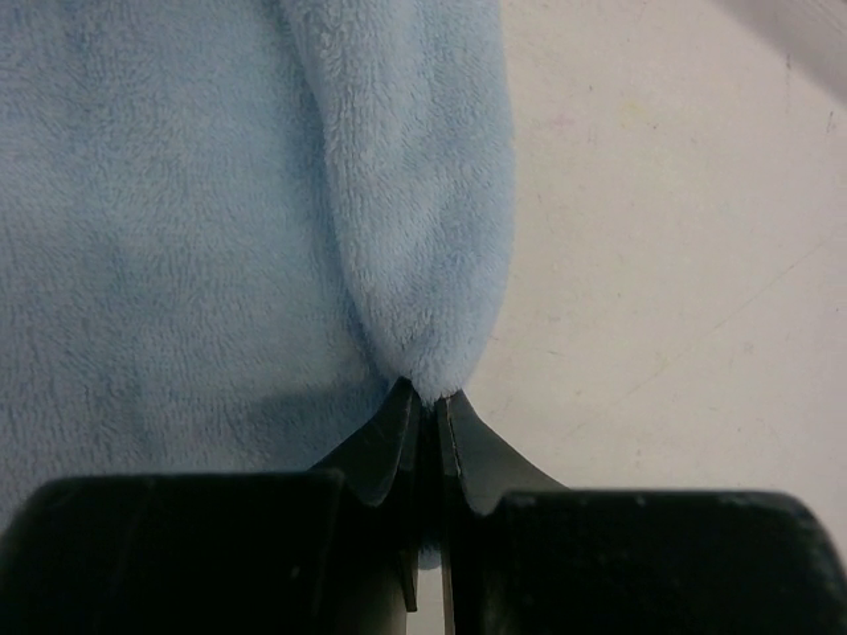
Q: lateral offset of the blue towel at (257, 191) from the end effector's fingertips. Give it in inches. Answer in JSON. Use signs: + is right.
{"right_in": -1.8}

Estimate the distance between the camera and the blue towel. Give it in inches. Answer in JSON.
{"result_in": 5.5}

